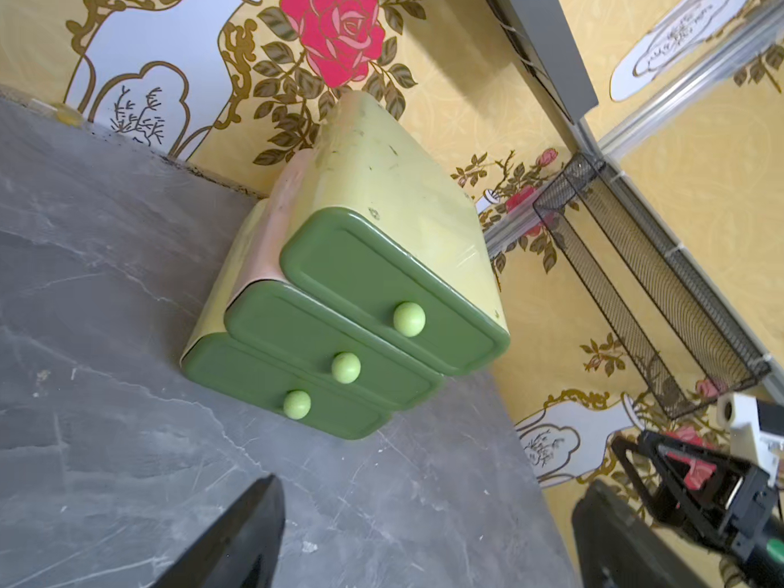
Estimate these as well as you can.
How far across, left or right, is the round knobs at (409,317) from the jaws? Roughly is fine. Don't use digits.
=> Left one centimetre.
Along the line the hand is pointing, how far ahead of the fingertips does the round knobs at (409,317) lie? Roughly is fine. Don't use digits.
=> Seventeen centimetres.
